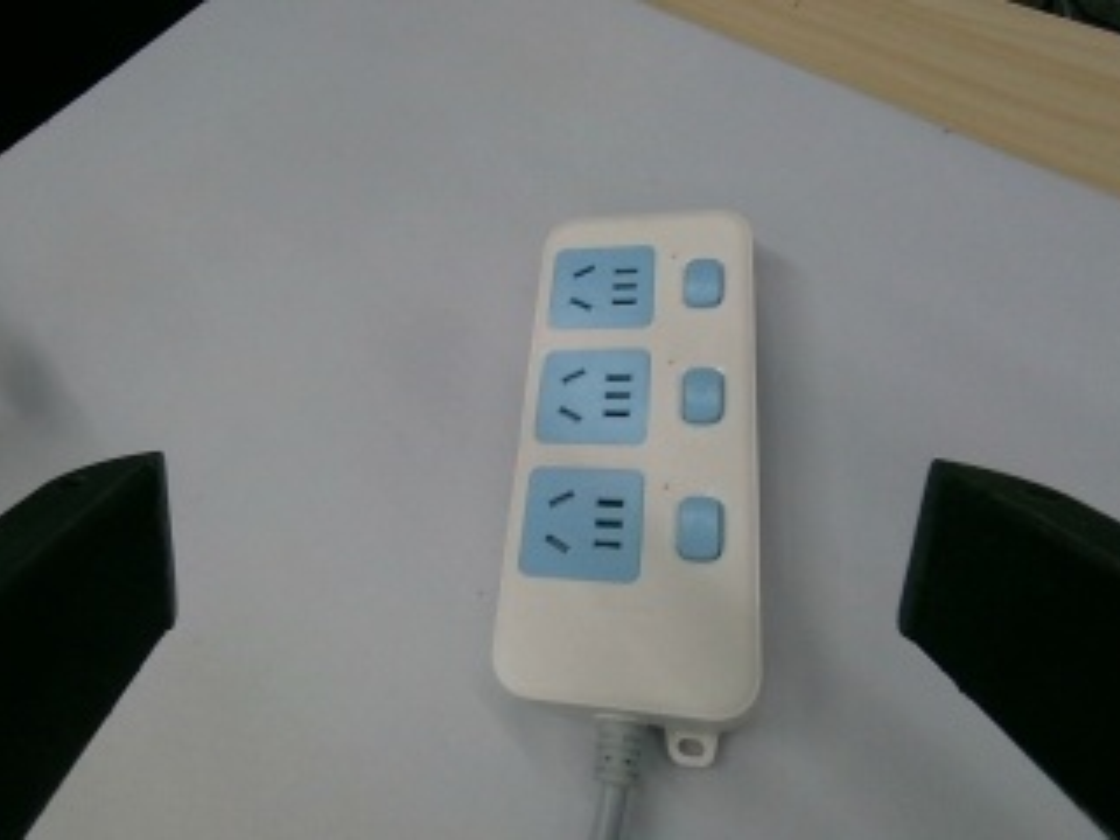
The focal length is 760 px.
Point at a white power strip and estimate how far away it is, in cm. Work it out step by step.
Pixel: (631, 621)
Opposite edges: (512, 490), (757, 490)
Span in pixels = 757 − 512 = 245 px
True span ≈ 7.0 cm
Distance from the camera = focal length × true span ÷ span in pixels = 760 × 7.0 ÷ 245 = 21.7 cm
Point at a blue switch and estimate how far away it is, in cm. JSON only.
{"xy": [698, 523], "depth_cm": 21.0}
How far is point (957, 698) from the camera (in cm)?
20.0
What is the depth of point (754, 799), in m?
0.201
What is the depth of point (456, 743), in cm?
22.8
